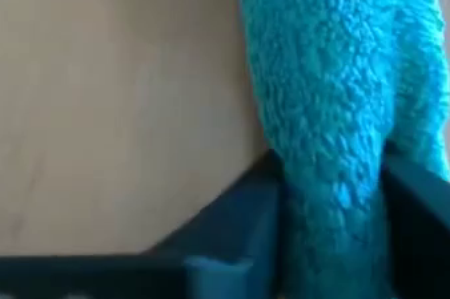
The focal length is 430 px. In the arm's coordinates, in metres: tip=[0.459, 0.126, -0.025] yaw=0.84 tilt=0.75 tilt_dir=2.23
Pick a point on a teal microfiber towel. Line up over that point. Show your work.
Teal microfiber towel: pixel (340, 1)
Spot straight below the gripper: (330, 165)
Gap right in the picture ≈ -0.006 m (measured parallel to the ground, though from here the point appears right of the landing spot)
Gap up in the picture ≈ 0.027 m
Picture right, in the arm's axes = (cos(yaw), sin(yaw)) = (cos(0.84), sin(0.84)) = (0.667, 0.745)
Picture up, in the arm's axes = (-sin(yaw), cos(yaw)) = (-0.745, 0.667)
Move = gap right × picture right + gap up × picture up = -0.006 × (0.667, 0.745) + 0.027 × (-0.745, 0.667) = (-0.024, 0.014) m
Goal = tip + move = (0.459, 0.126) + (-0.024, 0.014) = (0.435, 0.140) m
Length of the move = √((-0.024)² + 0.014²) = 0.028 m
Already lined up (within 0.02 m)? 0.028 ≥ 0.02, so no
